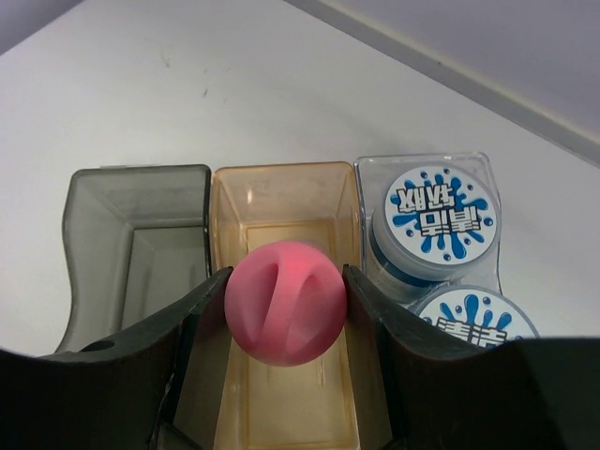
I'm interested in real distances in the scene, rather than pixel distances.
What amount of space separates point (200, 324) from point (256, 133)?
0.784 ft

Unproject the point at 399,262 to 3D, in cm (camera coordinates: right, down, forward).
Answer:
(5.1, 1.8, 19.4)

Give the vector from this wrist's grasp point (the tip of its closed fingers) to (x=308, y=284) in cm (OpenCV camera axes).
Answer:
(0.7, -0.2, -3.5)

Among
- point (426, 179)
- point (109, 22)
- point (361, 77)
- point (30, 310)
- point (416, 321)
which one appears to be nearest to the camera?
point (416, 321)

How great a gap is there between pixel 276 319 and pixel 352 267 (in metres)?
0.045

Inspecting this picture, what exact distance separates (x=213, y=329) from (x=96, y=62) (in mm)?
342

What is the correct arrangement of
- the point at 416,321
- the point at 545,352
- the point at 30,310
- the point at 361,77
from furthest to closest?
the point at 361,77
the point at 30,310
the point at 416,321
the point at 545,352

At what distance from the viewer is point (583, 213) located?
285 mm

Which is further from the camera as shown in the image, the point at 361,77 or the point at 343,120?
the point at 361,77

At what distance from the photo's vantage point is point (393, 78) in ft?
1.124

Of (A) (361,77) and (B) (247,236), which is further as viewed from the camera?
(A) (361,77)

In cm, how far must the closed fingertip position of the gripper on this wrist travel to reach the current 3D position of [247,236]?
12.1

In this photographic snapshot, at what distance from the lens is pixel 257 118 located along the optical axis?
1.043 ft

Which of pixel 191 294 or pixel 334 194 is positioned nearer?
pixel 191 294

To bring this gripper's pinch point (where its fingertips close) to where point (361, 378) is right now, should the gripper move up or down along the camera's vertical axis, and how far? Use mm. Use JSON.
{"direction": "down", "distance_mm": 24}

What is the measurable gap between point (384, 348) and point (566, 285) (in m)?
0.250

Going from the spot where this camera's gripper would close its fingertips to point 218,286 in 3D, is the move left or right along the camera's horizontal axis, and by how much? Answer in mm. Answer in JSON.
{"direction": "left", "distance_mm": 22}

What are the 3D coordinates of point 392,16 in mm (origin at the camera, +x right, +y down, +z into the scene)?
(90, -211, 366)

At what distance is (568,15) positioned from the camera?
276mm

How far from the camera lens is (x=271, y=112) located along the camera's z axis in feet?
1.053

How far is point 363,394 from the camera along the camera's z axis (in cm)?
10.4

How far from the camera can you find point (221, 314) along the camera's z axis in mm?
121

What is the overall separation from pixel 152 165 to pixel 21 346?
15.2cm

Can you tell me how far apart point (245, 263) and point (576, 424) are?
0.102m

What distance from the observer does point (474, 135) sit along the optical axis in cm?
31.6

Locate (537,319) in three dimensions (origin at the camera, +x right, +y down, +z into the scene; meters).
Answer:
(0.159, 0.062, 0.248)

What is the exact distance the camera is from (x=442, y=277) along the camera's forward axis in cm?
18.8
